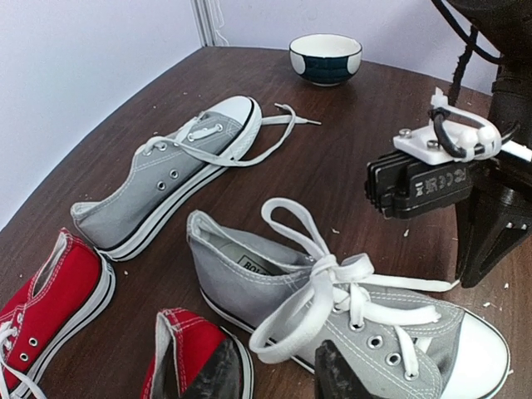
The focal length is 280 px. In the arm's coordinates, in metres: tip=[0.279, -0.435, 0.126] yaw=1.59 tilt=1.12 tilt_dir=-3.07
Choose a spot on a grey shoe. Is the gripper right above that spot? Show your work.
Grey shoe: at (411, 344)
Where the gripper would land: (293, 378)
Offset right in the picture ≈ 0.072 m
Offset up in the picture ≈ 0.008 m
Picture right, in the arm's axes = (cos(yaw), sin(yaw)) = (cos(1.59), sin(1.59)) = (-0.019, 1.000)
Picture up, in the arm's axes = (-sin(yaw), cos(yaw)) = (-1.000, -0.019)
Move = offset right × picture right + offset up × picture up = 0.072 × (-0.019, 1.000) + 0.008 × (-1.000, -0.019) = (-0.009, 0.072) m
New position = tip + move = (0.279, -0.435) + (-0.009, 0.072) = (0.270, -0.363) m
Distance to move = √((-0.009)² + 0.072²) = 0.073 m
Lined up (within 0.02 m)? 0.073 ≥ 0.02, so no
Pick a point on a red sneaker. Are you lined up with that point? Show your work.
Red sneaker: at (187, 342)
Where the gripper would land: (293, 378)
Offset right in the picture ≈ -0.057 m
Offset up in the picture ≈ 0.013 m
Picture right, in the arm's axes = (cos(yaw), sin(yaw)) = (cos(1.59), sin(1.59)) = (-0.019, 1.000)
Picture up, in the arm's axes = (-sin(yaw), cos(yaw)) = (-1.000, -0.019)
Move = offset right × picture right + offset up × picture up = -0.057 × (-0.019, 1.000) + 0.013 × (-1.000, -0.019) = (-0.012, -0.057) m
New position = tip + move = (0.279, -0.435) + (-0.012, -0.057) = (0.267, -0.492) m
Distance to move = √((-0.012)² + (-0.057)²) = 0.058 m
Lined up (within 0.02 m)? 0.058 ≥ 0.02, so no
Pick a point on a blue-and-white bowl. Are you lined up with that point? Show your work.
Blue-and-white bowl: at (326, 60)
Where the gripper would land: (293, 378)
Offset right in the picture ≈ 0.067 m
Offset up in the picture ≈ 0.366 m
Picture right, in the arm's axes = (cos(yaw), sin(yaw)) = (cos(1.59), sin(1.59)) = (-0.019, 1.000)
Picture up, in the arm's axes = (-sin(yaw), cos(yaw)) = (-1.000, -0.019)
Move = offset right × picture right + offset up × picture up = 0.067 × (-0.019, 1.000) + 0.366 × (-1.000, -0.019) = (-0.367, 0.060) m
New position = tip + move = (0.279, -0.435) + (-0.367, 0.060) = (-0.088, -0.375) m
Distance to move = √((-0.367)² + 0.060²) = 0.372 m
Lined up (within 0.02 m)? 0.372 ≥ 0.02, so no
